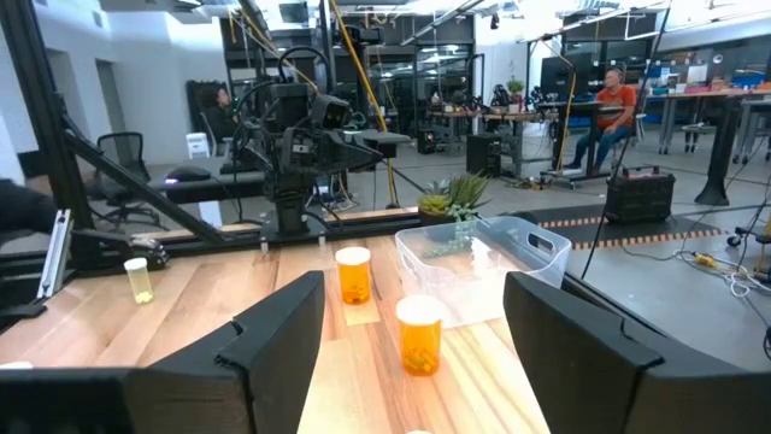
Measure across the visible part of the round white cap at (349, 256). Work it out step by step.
Actual size ≈ 4.6 cm
Opposite edges: (335, 256), (370, 256)
Size in pixels = 370 - 335 = 35 px
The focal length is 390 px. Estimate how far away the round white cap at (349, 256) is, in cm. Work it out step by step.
Distance = focal length × actual size / size in pixels = 390 × 4.6 / 35 = 51.3 cm
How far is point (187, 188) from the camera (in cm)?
106.7
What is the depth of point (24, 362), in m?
0.426
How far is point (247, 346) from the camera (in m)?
0.064
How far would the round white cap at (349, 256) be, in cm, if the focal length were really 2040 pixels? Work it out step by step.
Distance = focal length × actual size / size in pixels = 2040 × 4.6 / 35 = 268.1 cm
